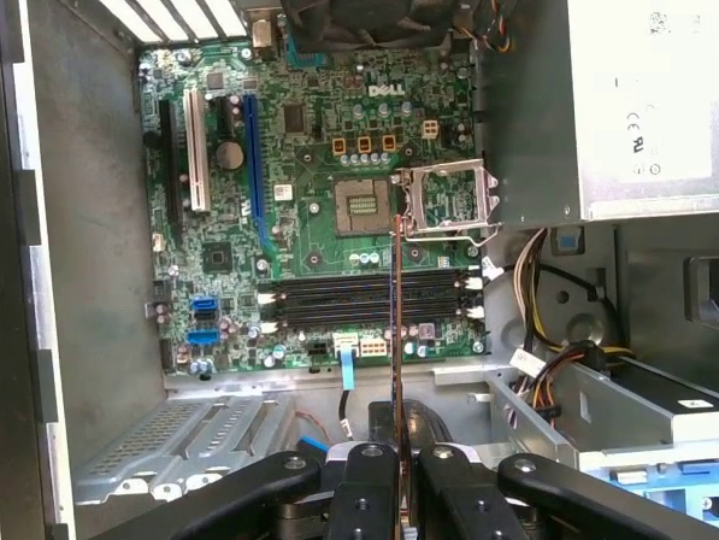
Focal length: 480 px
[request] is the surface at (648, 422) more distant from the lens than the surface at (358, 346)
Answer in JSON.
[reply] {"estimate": false}
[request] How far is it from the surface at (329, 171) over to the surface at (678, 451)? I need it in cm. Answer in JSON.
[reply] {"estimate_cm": 26.7}
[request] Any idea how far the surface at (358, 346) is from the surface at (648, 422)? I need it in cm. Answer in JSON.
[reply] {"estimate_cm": 18.9}
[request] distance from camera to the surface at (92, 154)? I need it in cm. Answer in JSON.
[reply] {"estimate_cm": 29.1}
